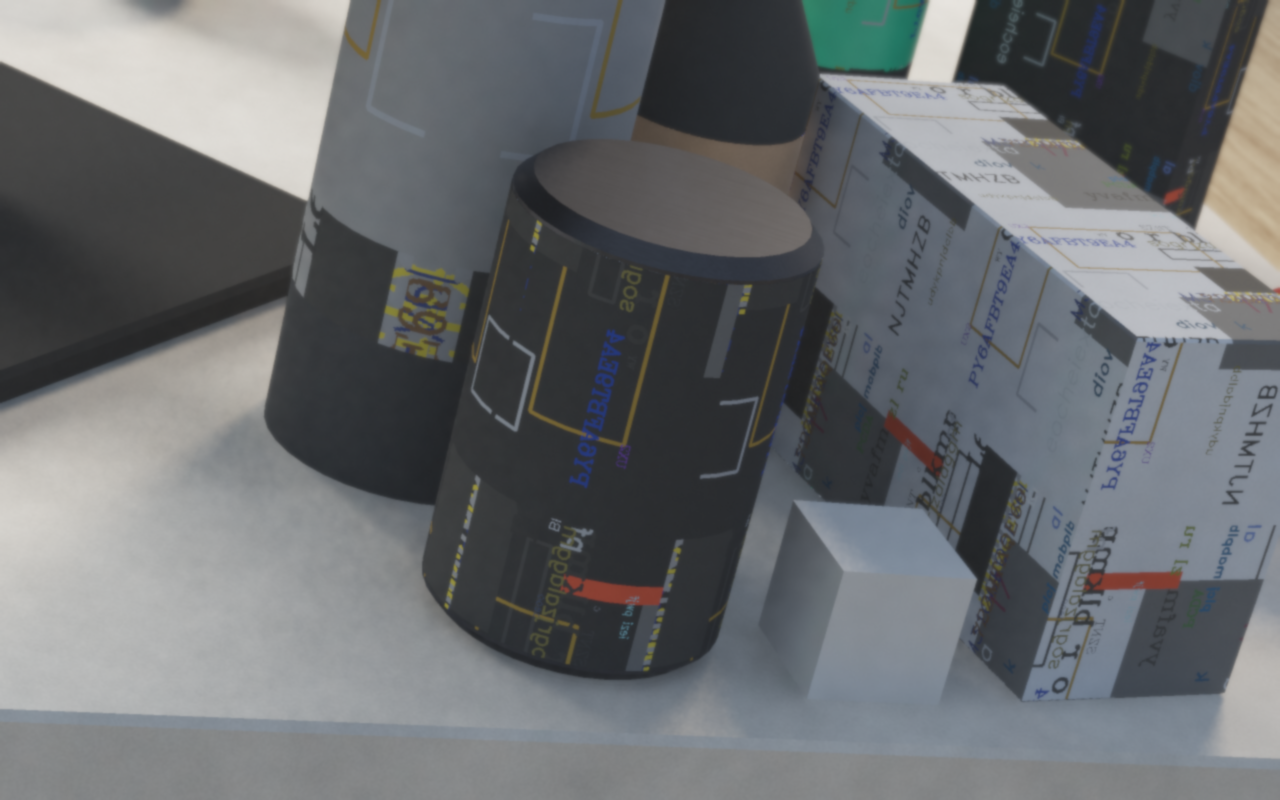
Determine whether the can at <619, 407> is positioned farther from the camera than pixel <1190, 219>. Answer: No.
Does the box at <1038, 386> or pixel <962, 1> sit farther from the camera? Tell me briefly. Answer: Looks like pixel <962, 1>.
What is the distance between the camera and the cube at <866, 603>? Tell me briefly. Answer: About 32.6 inches.
What's the range from the camera to pixel <1090, 395>? Tell me briefly. Answer: Roughly 32.9 inches from the viewpoint.
Tell me the distance between the camera and pixel <981, 616>. Tell me briefly. Answer: It's about 34.4 inches away.
How far does pixel <814, 2> lie from the point of view of this shot? Tell me briefly. Answer: Roughly 45.1 inches from the viewpoint.
